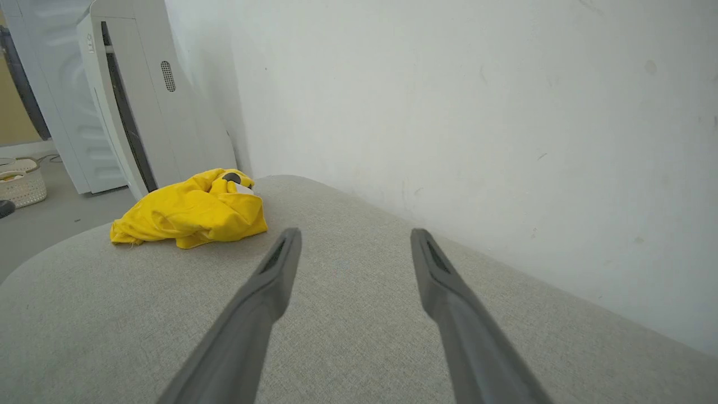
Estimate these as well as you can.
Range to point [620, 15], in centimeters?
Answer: 31.3 cm
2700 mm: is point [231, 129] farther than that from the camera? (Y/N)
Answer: N
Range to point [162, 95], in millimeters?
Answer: 826 mm
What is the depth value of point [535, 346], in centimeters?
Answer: 25.1 cm
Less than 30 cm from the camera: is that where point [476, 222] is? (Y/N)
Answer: N
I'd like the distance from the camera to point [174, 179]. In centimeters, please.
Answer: 94.7 cm
